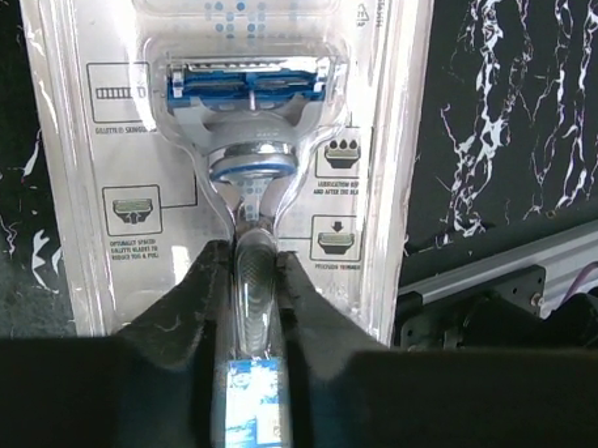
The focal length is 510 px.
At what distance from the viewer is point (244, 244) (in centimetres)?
13.7

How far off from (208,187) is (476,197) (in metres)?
0.380

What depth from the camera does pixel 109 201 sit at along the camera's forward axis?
0.427 feet

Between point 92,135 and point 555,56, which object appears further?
point 555,56

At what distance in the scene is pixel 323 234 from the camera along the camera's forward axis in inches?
6.31

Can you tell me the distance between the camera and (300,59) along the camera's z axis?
0.125 metres

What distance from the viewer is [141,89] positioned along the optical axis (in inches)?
4.62

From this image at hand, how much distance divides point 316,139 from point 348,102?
1.3 centimetres

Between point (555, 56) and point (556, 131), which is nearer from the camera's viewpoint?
point (555, 56)

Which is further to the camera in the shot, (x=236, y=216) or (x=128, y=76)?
(x=236, y=216)

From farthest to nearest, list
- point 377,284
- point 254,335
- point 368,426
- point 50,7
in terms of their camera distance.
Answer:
point 377,284 → point 254,335 → point 50,7 → point 368,426

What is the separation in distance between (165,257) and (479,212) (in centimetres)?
39.0

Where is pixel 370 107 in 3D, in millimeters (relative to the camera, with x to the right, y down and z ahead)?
(20, -33, 144)

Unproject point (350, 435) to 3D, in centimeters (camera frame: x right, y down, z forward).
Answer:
(0.5, 2.1, 5.3)

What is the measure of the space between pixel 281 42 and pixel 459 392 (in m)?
0.107

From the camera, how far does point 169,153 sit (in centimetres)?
12.9

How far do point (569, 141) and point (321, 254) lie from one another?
454 millimetres

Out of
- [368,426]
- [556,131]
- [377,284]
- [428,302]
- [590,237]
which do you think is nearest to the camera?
[368,426]

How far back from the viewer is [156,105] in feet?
0.396

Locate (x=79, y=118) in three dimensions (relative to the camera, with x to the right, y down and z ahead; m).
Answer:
(-0.052, -0.025, 0.116)

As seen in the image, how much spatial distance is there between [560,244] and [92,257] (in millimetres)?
542

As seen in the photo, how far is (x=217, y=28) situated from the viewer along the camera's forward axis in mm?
116

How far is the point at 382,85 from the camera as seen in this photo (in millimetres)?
141
